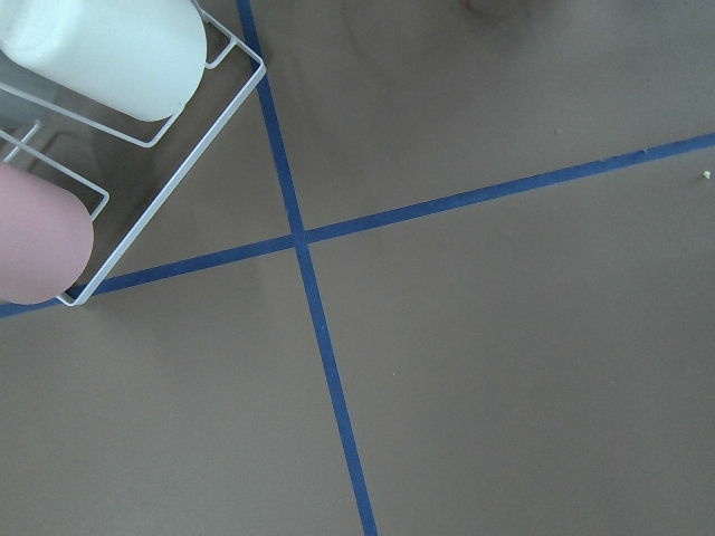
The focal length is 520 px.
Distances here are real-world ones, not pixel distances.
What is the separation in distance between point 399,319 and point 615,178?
19.4 centimetres

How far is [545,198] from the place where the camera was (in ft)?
1.281

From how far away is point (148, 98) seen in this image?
28.9cm

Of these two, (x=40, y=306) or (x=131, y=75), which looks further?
(x=40, y=306)

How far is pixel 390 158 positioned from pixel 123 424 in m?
0.284

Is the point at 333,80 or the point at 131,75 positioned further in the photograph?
the point at 333,80

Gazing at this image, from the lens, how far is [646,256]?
39.2 centimetres

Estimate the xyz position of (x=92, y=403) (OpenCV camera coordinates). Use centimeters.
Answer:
(-20.0, 10.0, 39.1)

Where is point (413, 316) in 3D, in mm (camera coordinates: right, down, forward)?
(42, 34, 391)

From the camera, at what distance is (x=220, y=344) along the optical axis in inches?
15.37

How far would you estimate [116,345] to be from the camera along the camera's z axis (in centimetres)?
39.0

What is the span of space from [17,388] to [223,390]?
156 mm

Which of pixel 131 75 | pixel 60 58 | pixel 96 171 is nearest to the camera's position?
pixel 60 58

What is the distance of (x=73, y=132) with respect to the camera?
0.385m

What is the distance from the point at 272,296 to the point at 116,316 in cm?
11.7

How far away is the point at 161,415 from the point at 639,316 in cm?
36.9

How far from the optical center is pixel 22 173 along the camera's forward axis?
0.289m

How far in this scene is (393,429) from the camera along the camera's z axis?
0.393 metres

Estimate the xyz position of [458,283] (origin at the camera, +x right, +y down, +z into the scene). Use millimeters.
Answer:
(76, 9, 391)

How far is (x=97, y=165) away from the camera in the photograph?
0.387 m

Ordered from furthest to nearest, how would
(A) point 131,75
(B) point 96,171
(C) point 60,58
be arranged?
(B) point 96,171, (A) point 131,75, (C) point 60,58

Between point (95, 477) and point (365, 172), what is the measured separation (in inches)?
12.10
